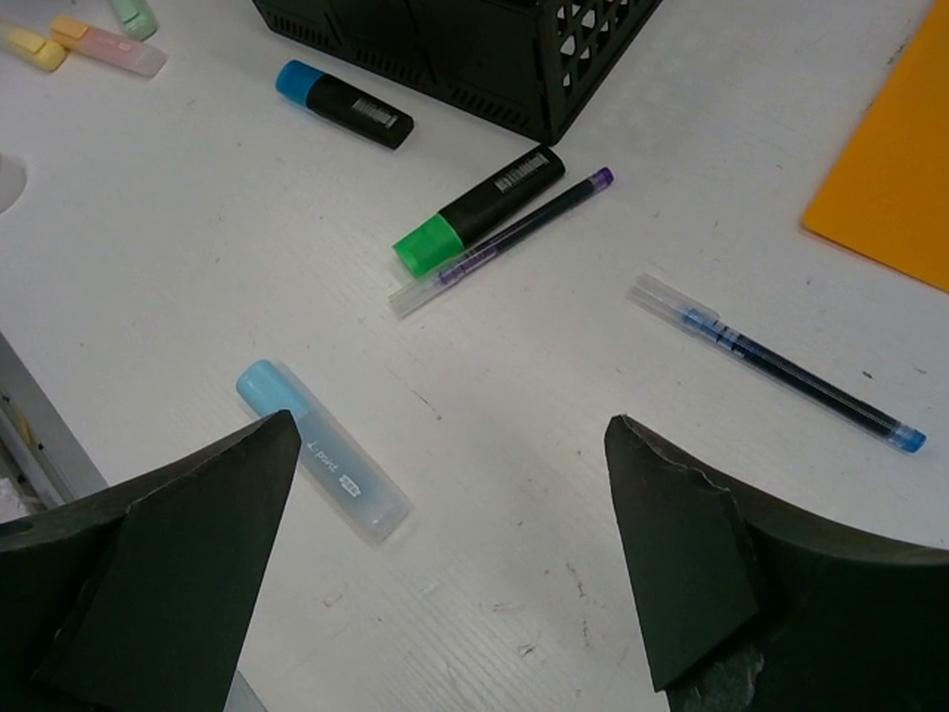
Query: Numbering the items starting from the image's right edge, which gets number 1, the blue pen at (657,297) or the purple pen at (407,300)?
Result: The blue pen
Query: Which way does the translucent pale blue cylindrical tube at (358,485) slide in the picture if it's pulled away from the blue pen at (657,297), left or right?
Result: Left
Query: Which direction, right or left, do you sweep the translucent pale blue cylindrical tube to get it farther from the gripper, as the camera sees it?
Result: Left
